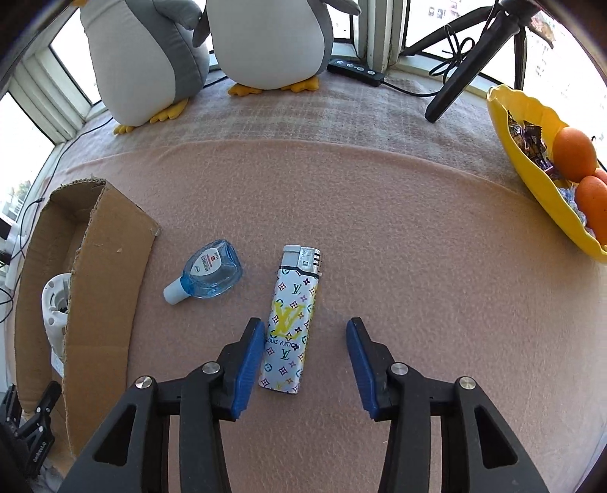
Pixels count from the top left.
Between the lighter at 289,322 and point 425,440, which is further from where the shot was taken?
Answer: The lighter at 289,322
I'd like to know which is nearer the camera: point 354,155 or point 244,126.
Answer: Point 354,155
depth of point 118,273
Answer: Roughly 4.6 inches
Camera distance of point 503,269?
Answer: Roughly 4.8 inches
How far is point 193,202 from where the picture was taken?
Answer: Roughly 6.4 inches
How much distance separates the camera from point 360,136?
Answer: Roughly 6.7 inches
